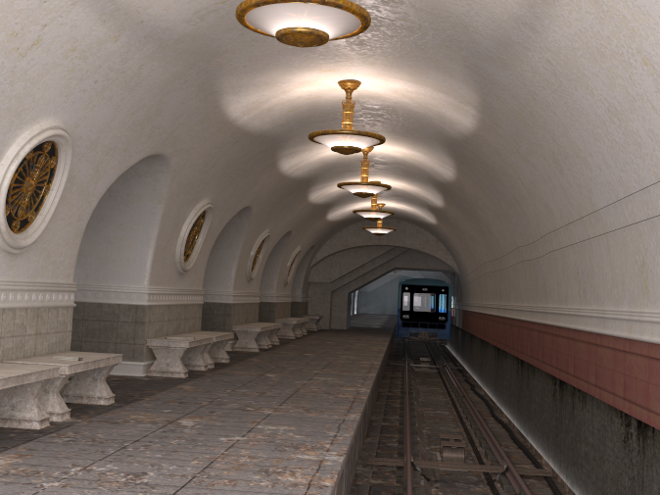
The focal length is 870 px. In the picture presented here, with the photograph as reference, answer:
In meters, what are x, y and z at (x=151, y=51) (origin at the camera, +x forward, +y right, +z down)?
(8.10, -1.68, -1.84)

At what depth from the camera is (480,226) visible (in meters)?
18.3

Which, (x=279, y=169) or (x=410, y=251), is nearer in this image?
(x=279, y=169)

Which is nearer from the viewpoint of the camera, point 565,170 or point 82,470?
point 82,470

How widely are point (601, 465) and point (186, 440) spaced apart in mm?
4671

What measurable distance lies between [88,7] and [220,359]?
356 inches

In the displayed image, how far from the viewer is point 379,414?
1707 centimetres

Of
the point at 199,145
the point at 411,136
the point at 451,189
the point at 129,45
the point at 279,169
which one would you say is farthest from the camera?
the point at 451,189

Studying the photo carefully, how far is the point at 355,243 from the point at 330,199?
8069 millimetres

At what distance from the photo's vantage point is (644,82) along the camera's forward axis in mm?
5885

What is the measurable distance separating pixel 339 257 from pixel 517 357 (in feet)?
52.7

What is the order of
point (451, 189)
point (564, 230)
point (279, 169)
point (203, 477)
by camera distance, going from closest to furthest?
point (203, 477) → point (564, 230) → point (279, 169) → point (451, 189)

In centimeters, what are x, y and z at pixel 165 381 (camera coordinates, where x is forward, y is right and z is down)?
(1141, -215, 176)

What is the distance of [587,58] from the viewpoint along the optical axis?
6543 mm

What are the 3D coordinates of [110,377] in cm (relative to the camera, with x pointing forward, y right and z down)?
(1154, -292, 173)

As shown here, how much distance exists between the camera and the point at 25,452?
20.5ft

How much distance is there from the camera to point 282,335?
78.5ft

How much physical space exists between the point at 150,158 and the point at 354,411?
13.5ft

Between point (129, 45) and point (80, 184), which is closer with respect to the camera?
point (129, 45)

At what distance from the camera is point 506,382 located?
58.9 ft

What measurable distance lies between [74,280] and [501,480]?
6310 millimetres

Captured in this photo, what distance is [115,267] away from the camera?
12.1m

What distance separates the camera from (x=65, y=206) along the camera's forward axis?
28.5 feet
